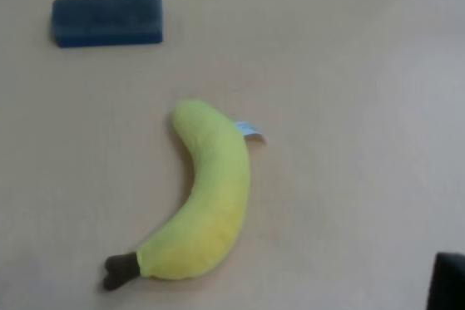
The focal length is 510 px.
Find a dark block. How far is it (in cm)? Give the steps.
Pixel: (107, 20)
Opposite edges: (50, 23), (162, 18)
Span in pixels = √((162 - 50)² + (23 - 18)²) = 112 px
Physical span ≈ 11.0 cm
Depth = focal length × physical span / span in pixels = 510 × 11.0 / 112 = 50.1 cm
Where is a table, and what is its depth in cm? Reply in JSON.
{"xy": [375, 99], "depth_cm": 50.2}
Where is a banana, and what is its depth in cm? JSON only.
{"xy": [215, 208], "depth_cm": 37.4}
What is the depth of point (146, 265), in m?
0.36
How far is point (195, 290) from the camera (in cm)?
38.2
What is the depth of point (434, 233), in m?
0.42
